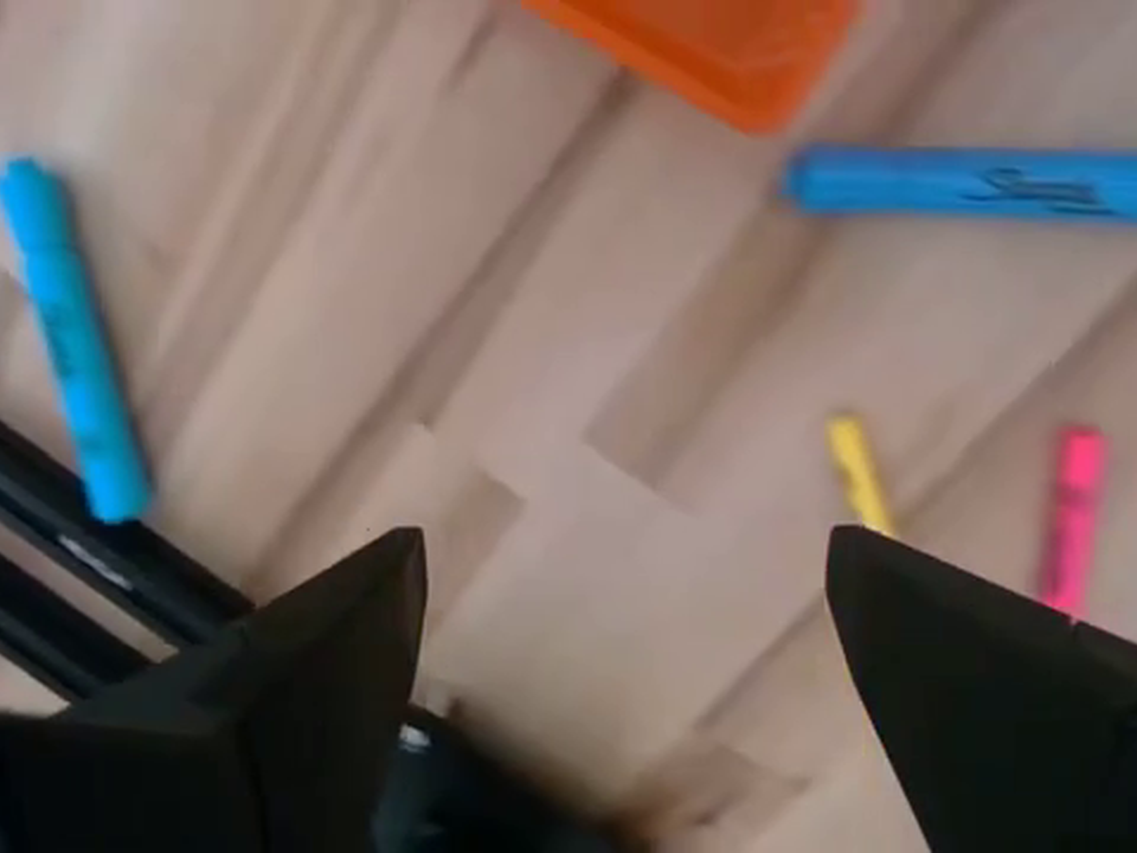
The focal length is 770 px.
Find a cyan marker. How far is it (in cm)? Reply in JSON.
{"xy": [67, 340], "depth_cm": 25.0}
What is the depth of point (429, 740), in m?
0.26
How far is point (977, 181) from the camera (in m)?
0.19
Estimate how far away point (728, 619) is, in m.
0.25
